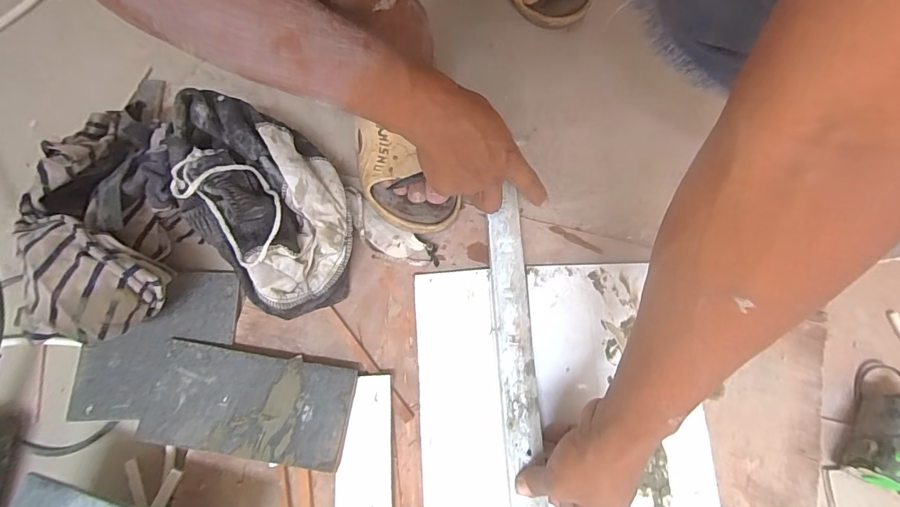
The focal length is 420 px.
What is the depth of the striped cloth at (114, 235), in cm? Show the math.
Edges: (103, 112), (103, 340)
Actual span ≈ 23.2 cm
Apparent span = 340 - 112 = 228 px
Depth = focal length · actual span / apparent span = 420 · 23.2 / 228 = 42.7 cm
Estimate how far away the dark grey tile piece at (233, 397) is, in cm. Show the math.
Edges: (142, 397), (346, 431)
Actual span ≈ 20.6 cm
Apparent span = √((346 - 142)² + (431 - 397)²) = 207 px
Depth = focal length · actual span / apparent span = 420 · 20.6 / 207 = 41.8 cm
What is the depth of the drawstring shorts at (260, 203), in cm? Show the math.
Edges: (176, 93), (343, 299)
Actual span ≈ 27.2 cm
Apparent span = √((343 - 176)² + (299 - 93)²) = 265 px
Depth = focal length · actual span / apparent span = 420 · 27.2 / 265 = 43.1 cm
